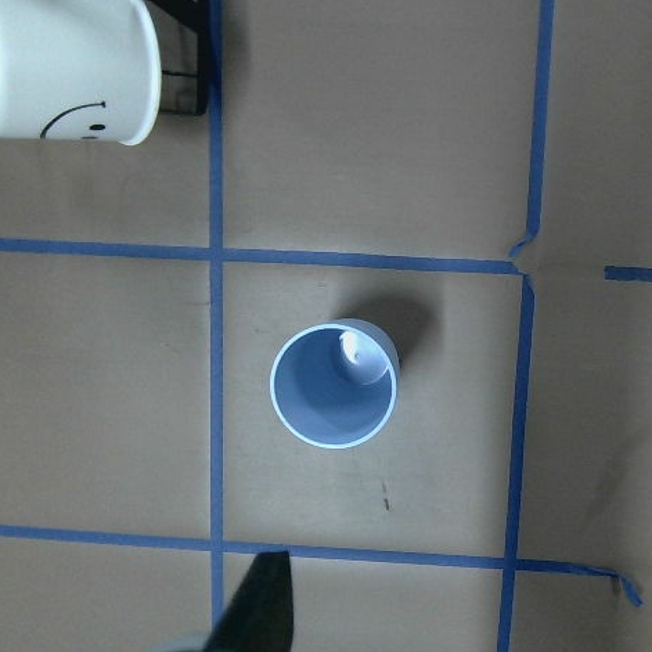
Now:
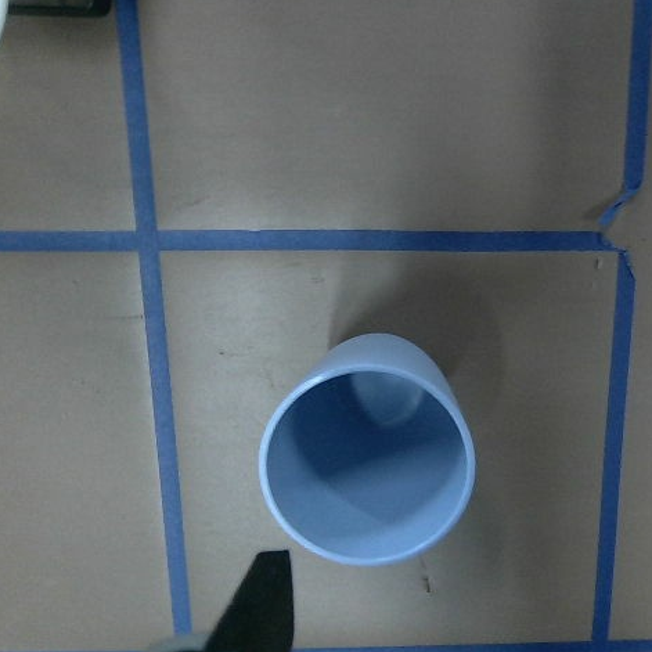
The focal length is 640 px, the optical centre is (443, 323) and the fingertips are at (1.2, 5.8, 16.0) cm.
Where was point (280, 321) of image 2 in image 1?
[296, 311]
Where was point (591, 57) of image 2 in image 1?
[505, 148]
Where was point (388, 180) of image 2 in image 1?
[370, 222]
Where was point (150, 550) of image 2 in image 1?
[199, 464]
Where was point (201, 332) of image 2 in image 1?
[244, 316]
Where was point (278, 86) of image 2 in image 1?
[304, 160]
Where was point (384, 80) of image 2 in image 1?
[370, 159]
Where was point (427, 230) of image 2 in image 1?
[395, 255]
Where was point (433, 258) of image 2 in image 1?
[398, 274]
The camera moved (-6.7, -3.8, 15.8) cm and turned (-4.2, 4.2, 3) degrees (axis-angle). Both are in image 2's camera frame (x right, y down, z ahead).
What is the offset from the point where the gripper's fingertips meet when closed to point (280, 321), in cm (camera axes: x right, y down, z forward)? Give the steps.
Same point in image 1: (296, 311)
Lens distortion: small
Without the rotation = (296, 311) rotated by (4.2, -4.2, -3) degrees = (243, 272)
Shift in y = 272 − 321 = -49 px
Pixels from centre = 272 − 323 = -51 px
Depth = (focal length × move down − pixels from centre × move ahead) / shift = (640 × (-3.8) − (-51) × 15.8) / (-49) = (-2432 − (-805.8)) / (-49) = -1626.2 / (-49) = 33.2 cm
Right of the camera = (x − centre x) × depth / focal length = (280 − 443) × 33.2 / 640 = -8.5 cm
Down from the camera = (y − centre y) × depth / focal length = (321 − 323) × 33.2 / 640 = -0.1 cm
From the fingertips = (right, down, depth) − fingertips = (-8.5, -0.1, 33.2) − (1.2, 5.8, 16.0) = (-9.7, -5.9, 17.2) cm
Is that point where the fingertips would close? no
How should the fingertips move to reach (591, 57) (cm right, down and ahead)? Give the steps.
Same point in image 1: (505, 148)
Lens distortion: small
Without the rotation = (505, 148) rotated by (4.2, -4.2, -3) degrees = (448, 95)
Shift in x = 448 − 591 = -143 px
Pixels from centre = 448 − 443 = 5 px
Depth = (focal length × move right − pixels from centre × move ahead) / shift = (640 × (-6.7) − 5 × 15.8) / (-143) = (-4288 − 79) / (-143) = -4367 / (-143) = 30.5 cm
Right of the camera = (x − centre x) × depth / focal length = (591 − 443) × 30.5 / 640 = 7.1 cm
Down from the camera = (y − centre y) × depth / focal length = (57 − 323) × 30.5 / 640 = -12.7 cm
From the fingertips = (right, down, depth) − fingertips = (7.1, -12.7, 30.5) − (1.2, 5.8, 16.0) = (5.9, -18.5, 14.5) cm
Is that point where the fingertips would close? no
